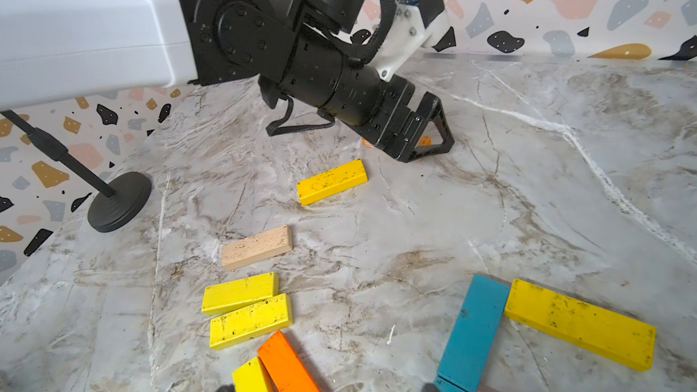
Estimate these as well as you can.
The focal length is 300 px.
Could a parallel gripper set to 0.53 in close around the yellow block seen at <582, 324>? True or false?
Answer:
false
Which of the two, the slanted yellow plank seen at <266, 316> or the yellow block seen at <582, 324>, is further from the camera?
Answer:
the slanted yellow plank
